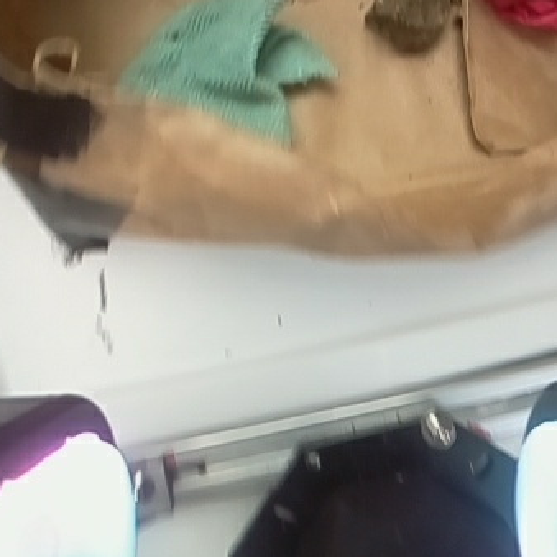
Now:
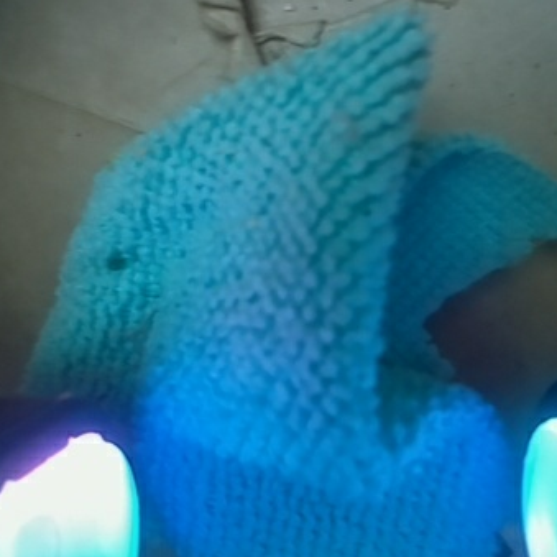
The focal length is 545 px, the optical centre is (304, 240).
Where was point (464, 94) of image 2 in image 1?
[305, 33]
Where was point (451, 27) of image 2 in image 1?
[306, 9]
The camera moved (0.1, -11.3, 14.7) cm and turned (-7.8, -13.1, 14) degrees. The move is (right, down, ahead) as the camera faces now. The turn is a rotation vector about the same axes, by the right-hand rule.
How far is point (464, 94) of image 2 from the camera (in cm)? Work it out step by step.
Same point in image 1: (305, 33)
Lens distortion: small
Without the rotation = (305, 33) rotated by (7.8, 13.1, -14) degrees = (370, -70)
Disparity in y = -70 − 94 = -164 px
Pixels from centre = -70 − 240 = -310 px
Depth = (focal length × move down − pixels from centre × move ahead) / disparity = (545 × (-11.3) − (-310) × 14.7) / (-164) = (-6158.5 − (-4557)) / (-164) = -1601.5 / (-164) = 9.8 cm
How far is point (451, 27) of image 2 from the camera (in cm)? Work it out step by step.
Same point in image 1: (306, 9)
Lens distortion: small
Without the rotation = (306, 9) rotated by (7.8, 13.1, -14) degrees = (365, -97)
Disparity in y = -97 − 27 = -124 px
Pixels from centre = -97 − 240 = -337 px
Depth = (focal length × move down − pixels from centre × move ahead) / disparity = (545 × (-11.3) − (-337) × 14.7) / (-124) = (-6158.5 − (-4953.9)) / (-124) = -1204.6 / (-124) = 9.7 cm
